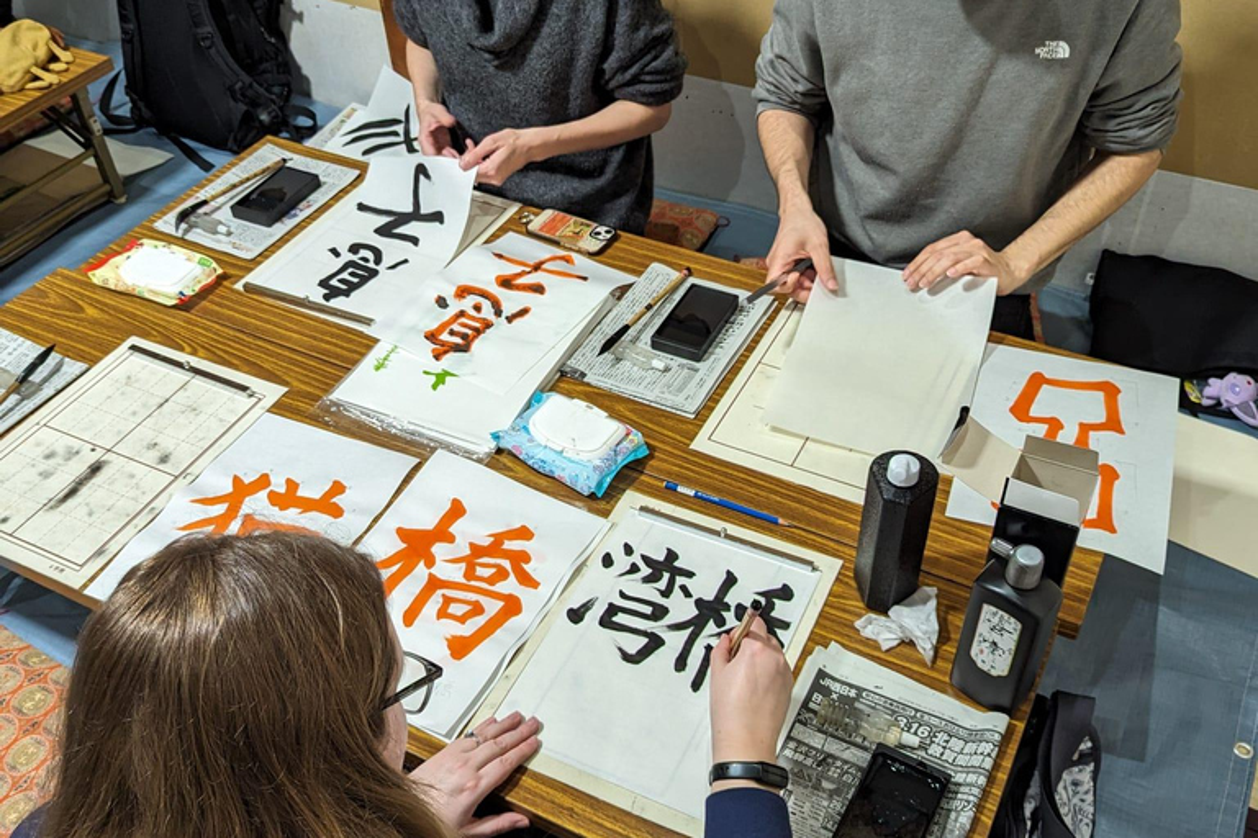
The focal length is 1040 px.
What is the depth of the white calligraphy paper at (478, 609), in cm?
121.4
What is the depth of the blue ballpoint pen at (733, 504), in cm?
127.8
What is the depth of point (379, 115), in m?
2.270
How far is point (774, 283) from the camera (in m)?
1.539
